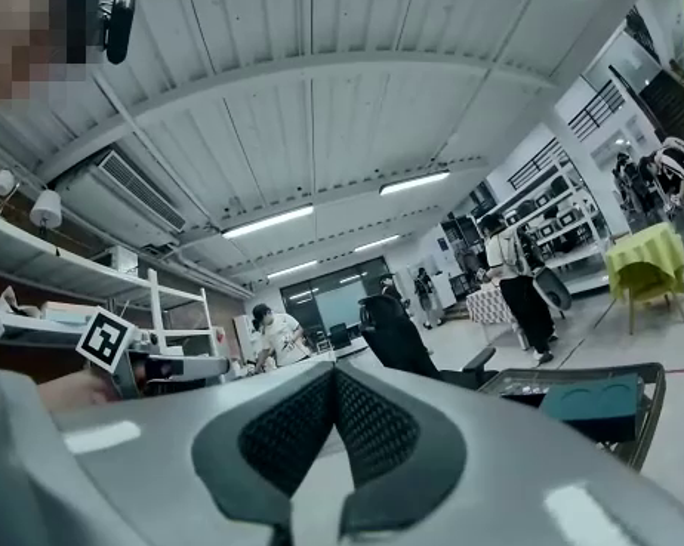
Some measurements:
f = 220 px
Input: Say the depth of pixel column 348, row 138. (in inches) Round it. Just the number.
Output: 89
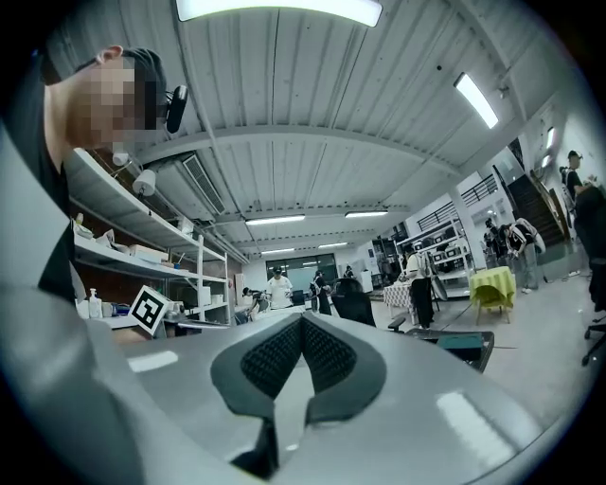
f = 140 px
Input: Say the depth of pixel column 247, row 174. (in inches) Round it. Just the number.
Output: 81
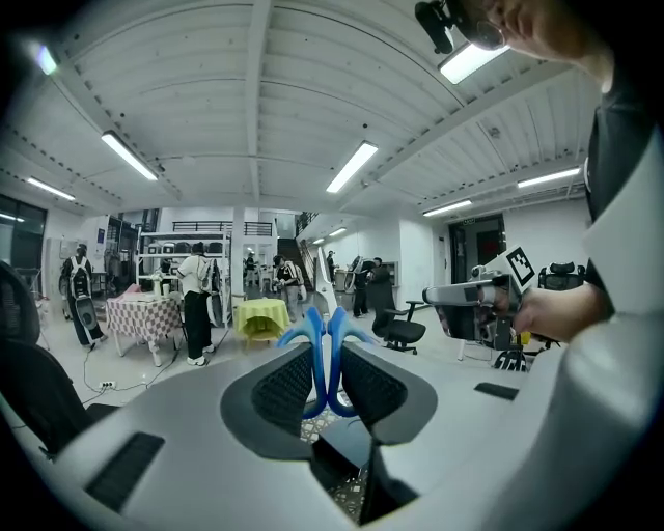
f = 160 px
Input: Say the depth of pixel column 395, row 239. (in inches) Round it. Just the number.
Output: 152
